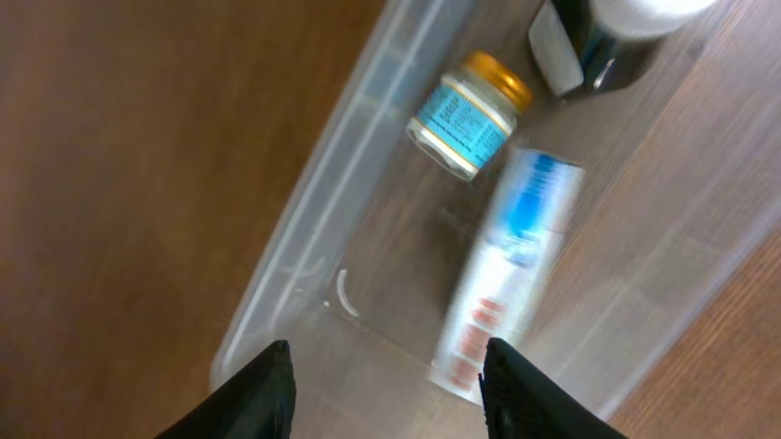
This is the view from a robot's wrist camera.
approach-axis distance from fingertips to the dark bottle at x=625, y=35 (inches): 1.9
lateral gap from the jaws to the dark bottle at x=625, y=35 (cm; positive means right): +6.5
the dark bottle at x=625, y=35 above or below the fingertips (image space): above
